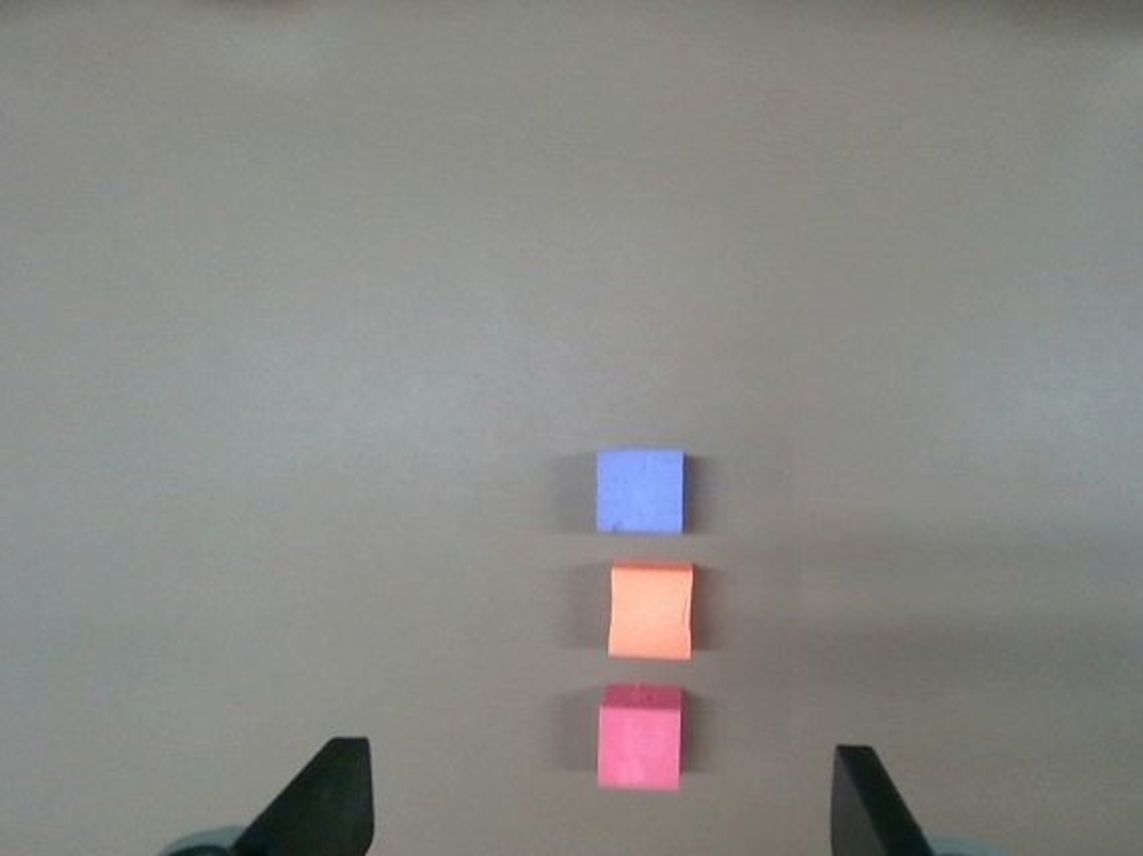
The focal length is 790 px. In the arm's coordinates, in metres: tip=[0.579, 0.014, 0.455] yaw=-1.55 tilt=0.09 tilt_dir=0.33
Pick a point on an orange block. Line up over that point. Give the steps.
Orange block: at (649, 590)
Going straight down, the gripper lands at: (656, 578)
Offset right in the image: about -0.005 m
Offset up in the image: about -0.009 m
Image right, in the arm's axes = (cos(yaw), sin(yaw)) = (cos(-1.55), sin(-1.55)) = (0.021, -1.000)
Image up, in the arm's axes = (-sin(yaw), cos(yaw)) = (1.000, 0.021)
Move = offset right * image right + offset up * image up = -0.005 * (0.021, -1.000) + (-0.009) * (1.000, 0.021) = (-0.009, 0.005) m
Target = tip + move = (0.579, 0.014) + (-0.009, 0.005) = (0.570, 0.019) m
Distance to move = sqrt((-0.009)^2 + 0.005^2) = 0.010 m
Already lined up (within 0.02 m)? 0.010 < 0.02, so yes
